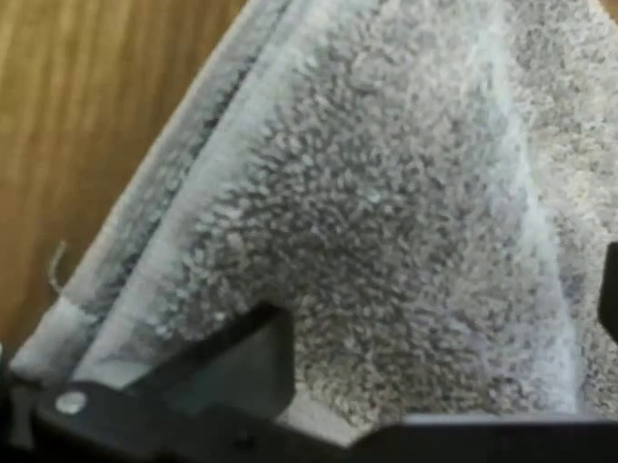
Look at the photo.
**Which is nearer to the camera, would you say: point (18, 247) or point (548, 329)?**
It's point (18, 247).

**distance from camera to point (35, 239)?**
Around 130 mm.

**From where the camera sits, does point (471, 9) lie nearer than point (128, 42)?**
No.

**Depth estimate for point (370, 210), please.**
155 mm or so.

